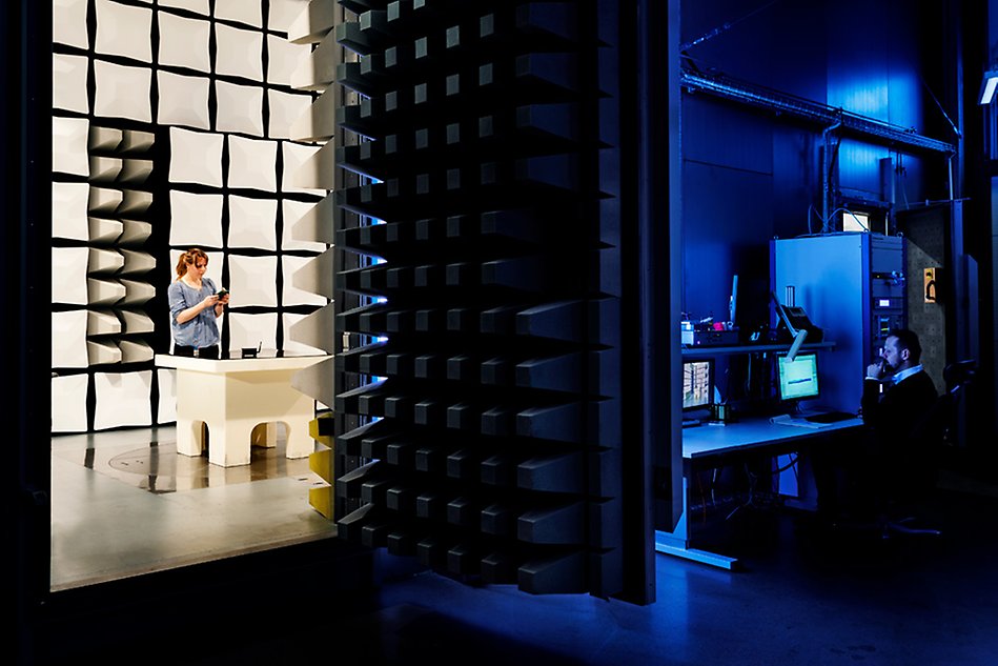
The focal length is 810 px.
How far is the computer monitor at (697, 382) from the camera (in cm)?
519.1
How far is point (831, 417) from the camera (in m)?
5.586
